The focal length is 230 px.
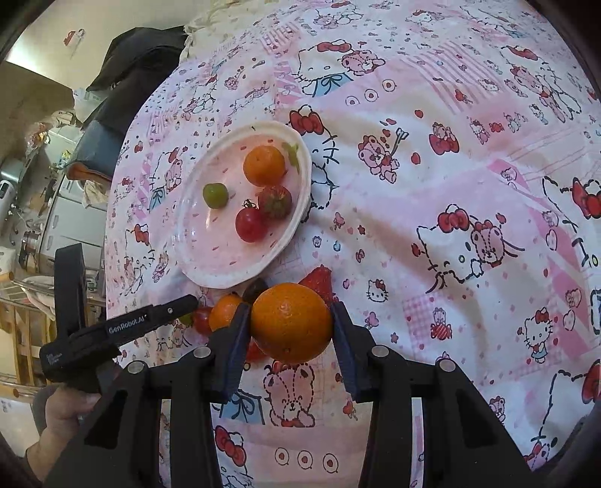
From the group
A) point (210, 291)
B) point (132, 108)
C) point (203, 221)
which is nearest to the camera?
point (210, 291)

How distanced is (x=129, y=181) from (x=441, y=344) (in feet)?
1.832

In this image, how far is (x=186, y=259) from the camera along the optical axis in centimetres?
25.4

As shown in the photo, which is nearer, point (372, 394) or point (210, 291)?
point (372, 394)

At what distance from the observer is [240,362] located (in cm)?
8.3

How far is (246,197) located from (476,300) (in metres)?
0.243

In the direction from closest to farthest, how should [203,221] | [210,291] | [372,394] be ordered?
[372,394] < [210,291] < [203,221]

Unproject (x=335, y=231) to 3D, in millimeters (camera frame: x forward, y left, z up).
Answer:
(182, -36, 14)

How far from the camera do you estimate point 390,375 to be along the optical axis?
0.204 ft

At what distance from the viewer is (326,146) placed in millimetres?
208

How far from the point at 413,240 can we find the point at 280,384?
0.483 ft

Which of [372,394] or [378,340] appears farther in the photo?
[378,340]

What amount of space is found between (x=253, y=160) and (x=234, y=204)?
2.58 inches

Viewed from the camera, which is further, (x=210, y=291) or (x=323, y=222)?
(x=210, y=291)

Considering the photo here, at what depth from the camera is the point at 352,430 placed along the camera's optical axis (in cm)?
12.0

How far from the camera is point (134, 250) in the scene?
0.344m

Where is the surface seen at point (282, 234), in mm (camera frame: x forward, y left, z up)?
(209, 8, 13)

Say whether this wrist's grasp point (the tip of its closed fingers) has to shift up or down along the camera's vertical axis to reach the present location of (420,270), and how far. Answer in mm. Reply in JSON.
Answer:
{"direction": "up", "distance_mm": 23}

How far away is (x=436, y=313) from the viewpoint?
12.5 cm

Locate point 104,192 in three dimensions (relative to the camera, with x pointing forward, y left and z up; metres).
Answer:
(0.658, 0.716, 0.222)

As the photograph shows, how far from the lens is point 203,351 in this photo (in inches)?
3.01

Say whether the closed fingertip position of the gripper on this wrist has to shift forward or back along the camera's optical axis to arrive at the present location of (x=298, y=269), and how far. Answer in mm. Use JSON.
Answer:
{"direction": "forward", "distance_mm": 67}

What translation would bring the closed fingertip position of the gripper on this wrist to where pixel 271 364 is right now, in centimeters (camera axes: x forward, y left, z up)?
(4.6, 1.7, -5.9)

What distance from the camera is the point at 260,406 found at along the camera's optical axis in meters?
0.162

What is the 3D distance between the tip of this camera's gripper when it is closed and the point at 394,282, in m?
0.074

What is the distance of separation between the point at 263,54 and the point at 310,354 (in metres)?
0.470

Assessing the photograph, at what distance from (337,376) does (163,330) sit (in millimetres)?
235
